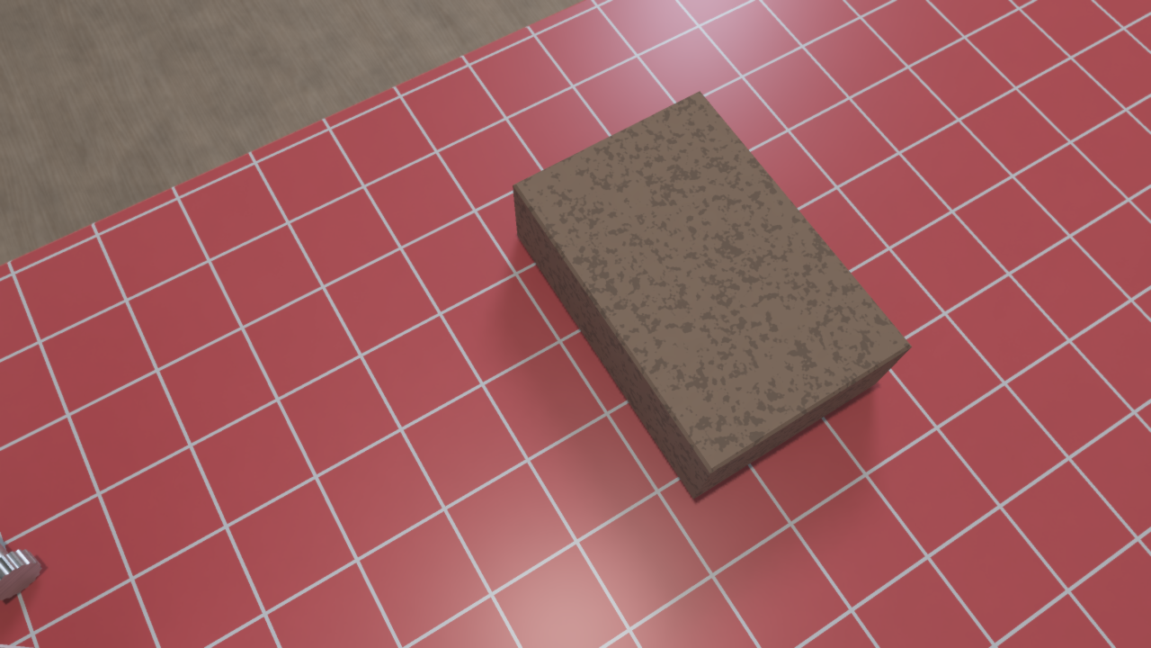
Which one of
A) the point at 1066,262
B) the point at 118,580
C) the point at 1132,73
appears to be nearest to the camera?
the point at 118,580

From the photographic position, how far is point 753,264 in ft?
0.719

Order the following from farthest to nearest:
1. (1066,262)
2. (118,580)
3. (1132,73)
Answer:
(1132,73) → (1066,262) → (118,580)

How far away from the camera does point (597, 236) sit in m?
0.222

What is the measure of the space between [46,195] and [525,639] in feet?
4.376

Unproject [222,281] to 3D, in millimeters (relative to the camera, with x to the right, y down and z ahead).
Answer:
(-102, -12, 247)

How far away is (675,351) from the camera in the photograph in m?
0.209

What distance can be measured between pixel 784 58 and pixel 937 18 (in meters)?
0.057

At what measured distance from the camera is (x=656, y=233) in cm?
22.2

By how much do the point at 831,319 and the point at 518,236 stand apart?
9.3 cm

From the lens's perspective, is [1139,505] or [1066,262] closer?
[1139,505]

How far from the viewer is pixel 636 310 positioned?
0.700ft

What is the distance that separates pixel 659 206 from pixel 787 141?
0.224 ft

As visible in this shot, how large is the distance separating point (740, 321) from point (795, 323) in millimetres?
14

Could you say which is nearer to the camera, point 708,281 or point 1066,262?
point 708,281

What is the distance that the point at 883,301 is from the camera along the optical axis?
9.74 inches

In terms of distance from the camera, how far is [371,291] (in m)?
0.246

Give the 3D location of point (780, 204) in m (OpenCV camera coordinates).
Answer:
(0.055, -0.032, 0.227)

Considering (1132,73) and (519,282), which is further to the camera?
(1132,73)

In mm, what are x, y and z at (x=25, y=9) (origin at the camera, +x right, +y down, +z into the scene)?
(-908, -519, 1407)

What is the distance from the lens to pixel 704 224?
22.4 centimetres

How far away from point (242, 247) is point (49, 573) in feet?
0.324

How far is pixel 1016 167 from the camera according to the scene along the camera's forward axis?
0.876 ft
